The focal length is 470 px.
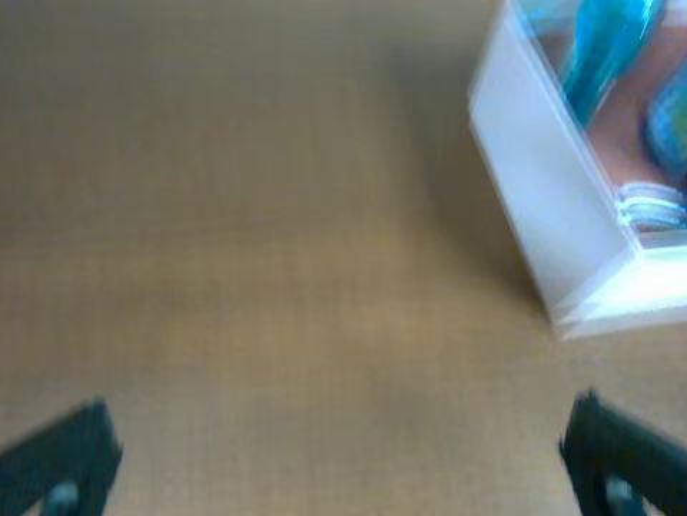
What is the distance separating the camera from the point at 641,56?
36.5 cm

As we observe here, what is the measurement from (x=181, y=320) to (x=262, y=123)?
16.8 centimetres

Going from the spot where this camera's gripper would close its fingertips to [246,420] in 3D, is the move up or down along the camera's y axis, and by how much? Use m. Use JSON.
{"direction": "down", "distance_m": 0.057}

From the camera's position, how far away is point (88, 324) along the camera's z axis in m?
0.28

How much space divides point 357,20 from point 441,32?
79 mm

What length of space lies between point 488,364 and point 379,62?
0.27 m

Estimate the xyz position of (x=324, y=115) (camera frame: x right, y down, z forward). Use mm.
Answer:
(-15, -114, 372)

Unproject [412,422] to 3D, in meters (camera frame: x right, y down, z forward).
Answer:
(0.039, 0.093, 0.263)

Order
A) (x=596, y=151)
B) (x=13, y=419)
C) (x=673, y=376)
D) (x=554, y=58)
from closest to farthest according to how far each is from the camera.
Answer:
(x=13, y=419)
(x=673, y=376)
(x=554, y=58)
(x=596, y=151)

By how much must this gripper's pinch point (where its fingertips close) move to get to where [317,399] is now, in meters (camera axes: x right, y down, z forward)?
(-0.015, 0.047, 0.173)

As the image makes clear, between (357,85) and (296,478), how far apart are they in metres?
0.30

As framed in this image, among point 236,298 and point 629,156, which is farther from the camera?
point 629,156

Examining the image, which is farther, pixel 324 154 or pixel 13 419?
pixel 324 154

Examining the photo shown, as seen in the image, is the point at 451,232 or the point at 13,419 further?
the point at 451,232

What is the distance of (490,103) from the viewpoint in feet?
1.11

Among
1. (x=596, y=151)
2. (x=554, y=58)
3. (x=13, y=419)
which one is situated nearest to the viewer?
(x=13, y=419)

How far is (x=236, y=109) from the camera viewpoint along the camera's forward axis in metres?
0.37

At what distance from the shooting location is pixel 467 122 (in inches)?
14.66

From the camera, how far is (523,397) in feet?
0.89

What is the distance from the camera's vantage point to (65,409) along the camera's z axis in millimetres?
262

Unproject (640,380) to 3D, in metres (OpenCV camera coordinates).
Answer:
(0.179, 0.074, 0.277)

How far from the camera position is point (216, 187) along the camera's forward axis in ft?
1.10

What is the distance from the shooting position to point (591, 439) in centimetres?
8.4

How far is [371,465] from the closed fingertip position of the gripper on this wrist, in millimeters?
175

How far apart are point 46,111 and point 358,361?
31.7 centimetres

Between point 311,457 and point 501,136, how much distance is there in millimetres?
245

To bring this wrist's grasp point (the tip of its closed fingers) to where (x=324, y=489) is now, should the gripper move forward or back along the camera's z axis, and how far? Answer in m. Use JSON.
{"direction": "forward", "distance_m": 0.150}
